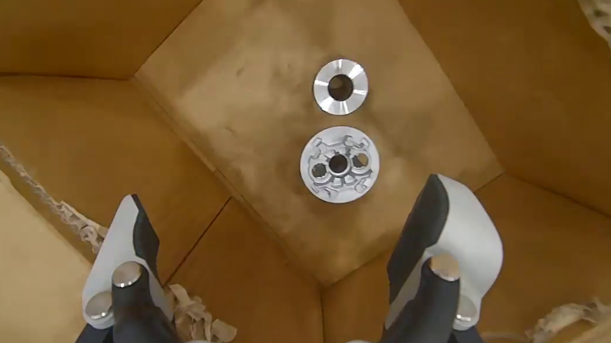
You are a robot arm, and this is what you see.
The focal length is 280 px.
Edge to edge, the round machined metal disc at (340, 84) spans 3.9 cm.
